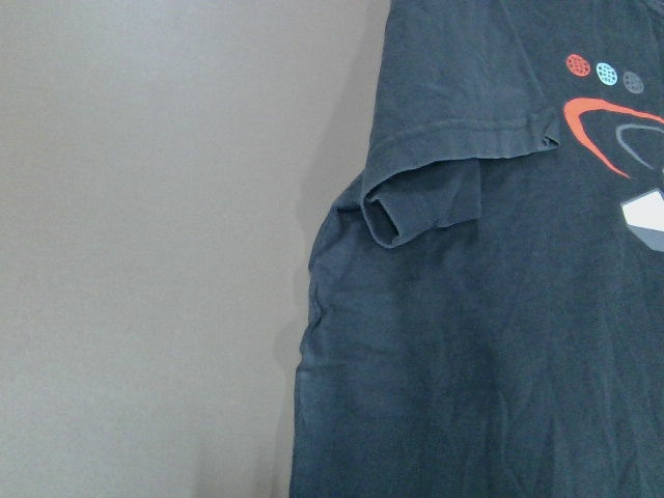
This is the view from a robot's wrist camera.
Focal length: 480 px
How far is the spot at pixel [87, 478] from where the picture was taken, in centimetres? Somewhere near 20.7 cm.
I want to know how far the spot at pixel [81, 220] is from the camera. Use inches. 9.5 in or so.
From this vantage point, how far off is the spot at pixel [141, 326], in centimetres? I'd say 23.3 cm.
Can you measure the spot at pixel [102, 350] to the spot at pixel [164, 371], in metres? Estimated: 0.030 m.
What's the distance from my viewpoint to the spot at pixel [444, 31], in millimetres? The spot at pixel [444, 31] sits about 327 mm away.
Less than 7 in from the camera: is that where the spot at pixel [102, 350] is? No.
